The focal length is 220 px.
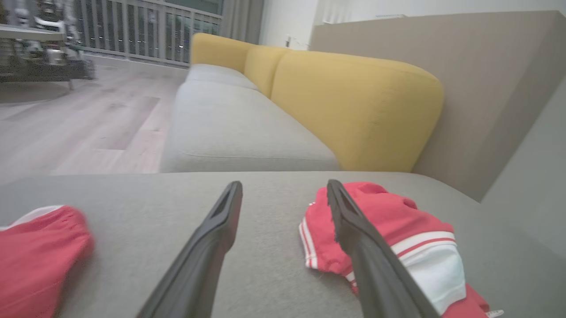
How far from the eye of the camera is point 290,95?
1295 millimetres

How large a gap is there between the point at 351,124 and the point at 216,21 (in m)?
3.58

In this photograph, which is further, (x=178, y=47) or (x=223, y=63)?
(x=178, y=47)

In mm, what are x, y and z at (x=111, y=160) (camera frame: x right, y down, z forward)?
(-862, -42, 1060)

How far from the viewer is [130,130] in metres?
1.38

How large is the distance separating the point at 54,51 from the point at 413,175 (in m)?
3.13

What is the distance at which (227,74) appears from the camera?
197.4cm

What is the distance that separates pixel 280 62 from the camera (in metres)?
1.53

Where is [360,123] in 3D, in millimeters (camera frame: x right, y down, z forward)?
(265, -156, 738)

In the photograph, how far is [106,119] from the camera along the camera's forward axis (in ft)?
4.73

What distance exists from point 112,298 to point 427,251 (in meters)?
0.32

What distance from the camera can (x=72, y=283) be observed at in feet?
0.64

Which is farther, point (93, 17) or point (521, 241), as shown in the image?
point (93, 17)

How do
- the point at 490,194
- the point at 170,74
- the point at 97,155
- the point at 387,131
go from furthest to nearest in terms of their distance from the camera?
the point at 170,74 > the point at 97,155 > the point at 490,194 > the point at 387,131

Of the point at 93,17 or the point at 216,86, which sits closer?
the point at 216,86

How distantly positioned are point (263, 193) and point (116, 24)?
4.10 m

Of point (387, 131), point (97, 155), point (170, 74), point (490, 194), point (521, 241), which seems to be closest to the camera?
point (521, 241)

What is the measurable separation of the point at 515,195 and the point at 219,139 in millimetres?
1094

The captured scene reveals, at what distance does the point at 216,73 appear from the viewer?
72.80 inches

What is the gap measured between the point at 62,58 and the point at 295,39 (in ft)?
7.54

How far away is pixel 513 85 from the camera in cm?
59.5

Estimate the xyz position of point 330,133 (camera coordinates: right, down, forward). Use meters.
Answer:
(0.194, -0.145, 0.886)

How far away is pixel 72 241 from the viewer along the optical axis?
198 mm
